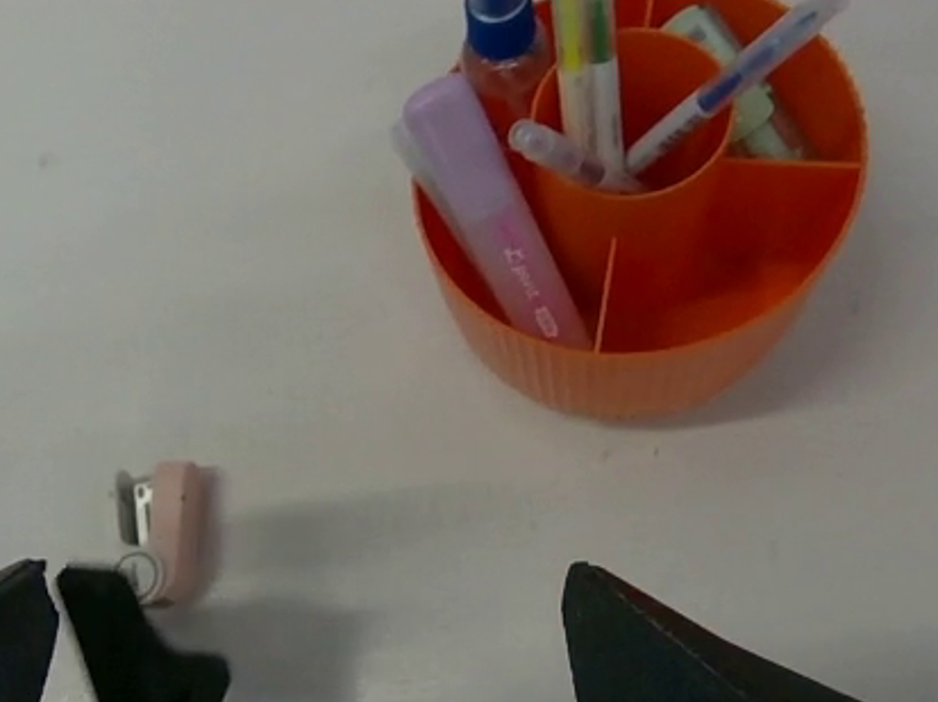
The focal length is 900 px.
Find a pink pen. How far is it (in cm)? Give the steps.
Position in the image: (473, 187)
Edges: (459, 238), (525, 207)
Apparent size = √((525 - 459)² + (238 - 207)²) = 73 px
True size ≈ 2.4 cm
Depth = focal length · true size / apparent size = 900 · 2.4 / 73 = 29.6 cm
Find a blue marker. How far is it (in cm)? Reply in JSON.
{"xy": [807, 17], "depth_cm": 23.0}
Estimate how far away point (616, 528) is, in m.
0.37
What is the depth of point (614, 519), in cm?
36.7
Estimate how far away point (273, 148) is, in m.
0.45
